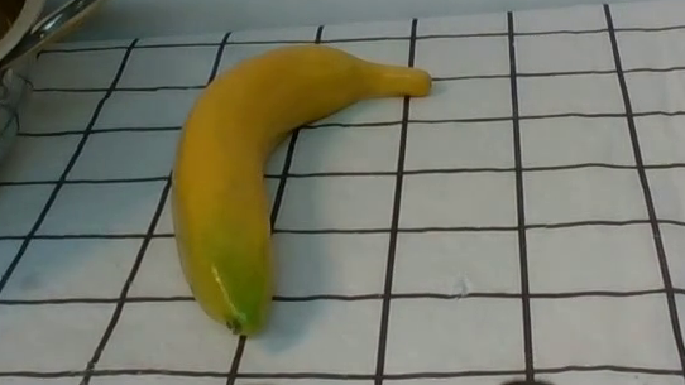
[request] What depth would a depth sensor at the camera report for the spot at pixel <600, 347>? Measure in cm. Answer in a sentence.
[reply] The camera's distance to the spot at pixel <600, 347> comes out to 37.5 centimetres.
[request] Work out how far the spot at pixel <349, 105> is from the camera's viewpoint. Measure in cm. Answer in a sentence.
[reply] The depth at the spot at pixel <349, 105> is 52.1 centimetres.
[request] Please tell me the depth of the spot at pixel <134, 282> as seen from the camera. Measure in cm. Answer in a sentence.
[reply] From where the picture was taken, the spot at pixel <134, 282> is about 43.4 centimetres away.
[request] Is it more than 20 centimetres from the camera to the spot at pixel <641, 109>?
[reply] Yes.
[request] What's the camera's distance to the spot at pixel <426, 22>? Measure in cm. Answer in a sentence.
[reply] Along the camera's viewing axis, the spot at pixel <426, 22> is 58.5 centimetres out.
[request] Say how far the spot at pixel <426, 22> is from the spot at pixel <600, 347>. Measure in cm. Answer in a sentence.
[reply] The spot at pixel <600, 347> lies at a distance from the spot at pixel <426, 22> of about 25.5 centimetres.
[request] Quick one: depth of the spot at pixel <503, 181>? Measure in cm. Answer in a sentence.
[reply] The spot at pixel <503, 181> has a depth from the camera of 46.0 centimetres.
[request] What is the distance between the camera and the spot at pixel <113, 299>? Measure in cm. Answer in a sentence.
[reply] The spot at pixel <113, 299> appears at a camera distance of 42.7 centimetres.
